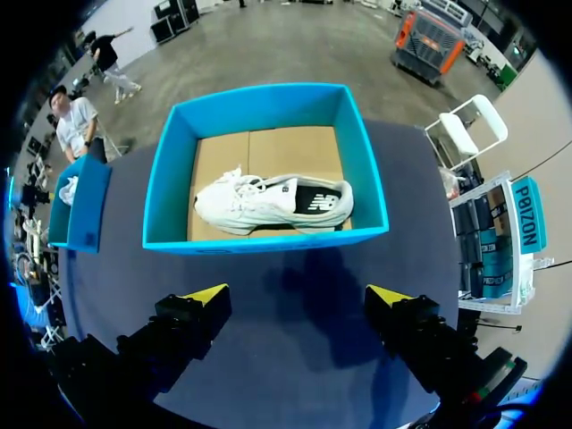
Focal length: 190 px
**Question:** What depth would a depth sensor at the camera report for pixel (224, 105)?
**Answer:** 32.2 centimeters

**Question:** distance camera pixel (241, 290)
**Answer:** 34.5 centimeters

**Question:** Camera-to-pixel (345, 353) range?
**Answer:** 31.7 centimeters

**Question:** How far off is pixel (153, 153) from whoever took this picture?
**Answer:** 41.3 centimeters

